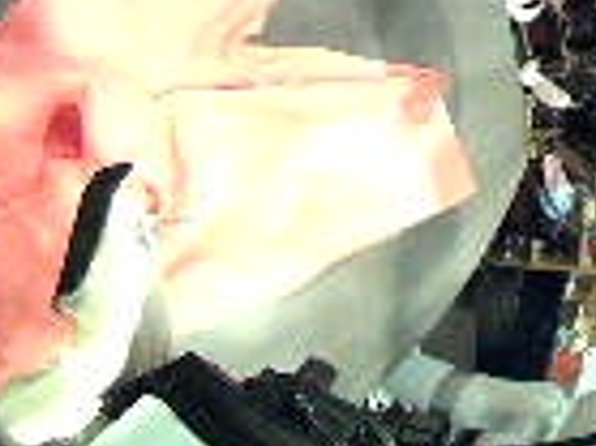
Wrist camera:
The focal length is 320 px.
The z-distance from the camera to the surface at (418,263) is forty-seven centimetres.
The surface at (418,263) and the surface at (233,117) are thirty-five centimetres apart.
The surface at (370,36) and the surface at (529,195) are one hundred sixty-seven centimetres apart.
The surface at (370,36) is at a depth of thirty-three centimetres.
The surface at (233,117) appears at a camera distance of twenty-three centimetres.
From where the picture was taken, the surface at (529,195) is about one hundred fifty-six centimetres away.
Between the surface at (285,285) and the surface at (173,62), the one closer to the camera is the surface at (173,62).
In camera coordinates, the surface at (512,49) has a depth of sixty-six centimetres.
